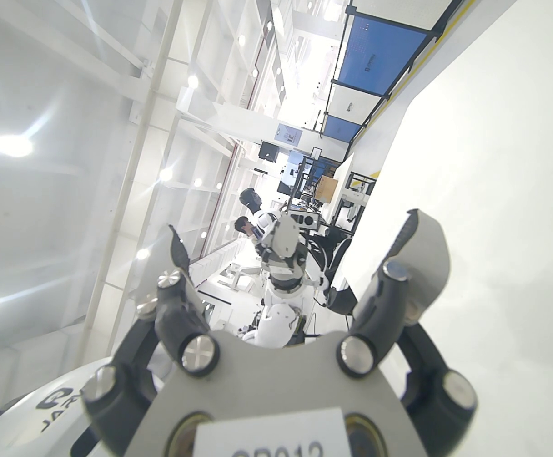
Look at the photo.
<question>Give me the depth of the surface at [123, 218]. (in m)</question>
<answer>3.20 m.</answer>
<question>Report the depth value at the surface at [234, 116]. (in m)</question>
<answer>3.74 m.</answer>
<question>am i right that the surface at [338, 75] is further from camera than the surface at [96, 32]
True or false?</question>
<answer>True.</answer>
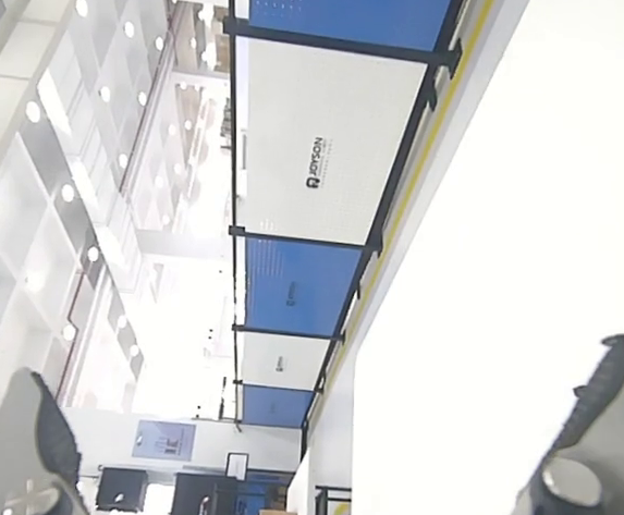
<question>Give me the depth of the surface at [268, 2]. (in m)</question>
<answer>2.43 m.</answer>
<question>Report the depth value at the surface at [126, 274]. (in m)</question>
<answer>5.34 m.</answer>
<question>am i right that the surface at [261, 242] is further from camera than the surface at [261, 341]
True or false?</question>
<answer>False.</answer>
